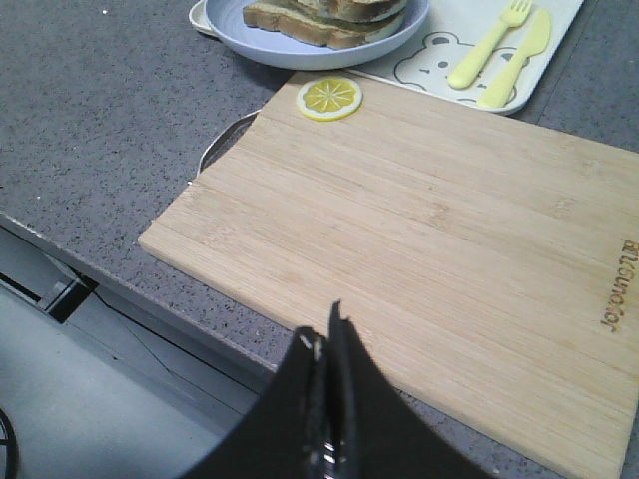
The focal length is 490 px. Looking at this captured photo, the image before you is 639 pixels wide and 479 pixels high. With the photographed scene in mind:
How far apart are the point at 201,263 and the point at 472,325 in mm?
185

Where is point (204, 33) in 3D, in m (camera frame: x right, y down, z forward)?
(-0.125, -0.216, 0.550)

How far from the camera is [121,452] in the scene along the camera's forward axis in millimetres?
1126

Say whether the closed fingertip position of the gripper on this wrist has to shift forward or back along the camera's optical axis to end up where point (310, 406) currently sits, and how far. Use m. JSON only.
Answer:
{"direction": "back", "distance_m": 0.037}

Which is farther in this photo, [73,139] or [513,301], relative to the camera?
[73,139]

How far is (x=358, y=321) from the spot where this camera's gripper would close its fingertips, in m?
0.19

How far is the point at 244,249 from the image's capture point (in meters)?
0.35

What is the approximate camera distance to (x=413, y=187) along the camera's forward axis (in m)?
0.37

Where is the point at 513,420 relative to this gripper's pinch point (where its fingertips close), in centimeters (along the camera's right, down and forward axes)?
(10.2, 7.1, 14.8)

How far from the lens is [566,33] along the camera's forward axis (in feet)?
1.60

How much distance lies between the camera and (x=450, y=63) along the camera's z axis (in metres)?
0.47

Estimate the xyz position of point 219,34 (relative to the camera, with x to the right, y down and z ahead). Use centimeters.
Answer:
(-9.0, -18.0, 46.0)

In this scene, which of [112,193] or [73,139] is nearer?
[112,193]

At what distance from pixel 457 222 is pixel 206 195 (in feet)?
0.62

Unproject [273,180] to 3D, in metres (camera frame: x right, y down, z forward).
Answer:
(-0.034, -0.038, 0.386)

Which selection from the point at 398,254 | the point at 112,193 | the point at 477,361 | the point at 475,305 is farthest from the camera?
the point at 112,193

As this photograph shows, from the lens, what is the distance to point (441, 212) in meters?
0.35

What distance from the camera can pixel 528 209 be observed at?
0.34 meters

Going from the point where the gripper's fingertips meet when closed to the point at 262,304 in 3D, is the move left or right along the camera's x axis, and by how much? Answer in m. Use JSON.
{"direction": "left", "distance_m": 0.039}

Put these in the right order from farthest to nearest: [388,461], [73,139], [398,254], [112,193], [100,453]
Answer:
[100,453] > [73,139] > [112,193] > [398,254] > [388,461]

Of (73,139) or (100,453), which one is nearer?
(73,139)

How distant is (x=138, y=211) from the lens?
40.2 cm

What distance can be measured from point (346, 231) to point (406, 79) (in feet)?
0.63

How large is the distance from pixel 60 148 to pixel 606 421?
1.544ft

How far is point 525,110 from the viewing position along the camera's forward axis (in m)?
0.43

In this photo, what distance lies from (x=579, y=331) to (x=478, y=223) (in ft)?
0.30

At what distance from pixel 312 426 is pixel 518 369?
0.24m
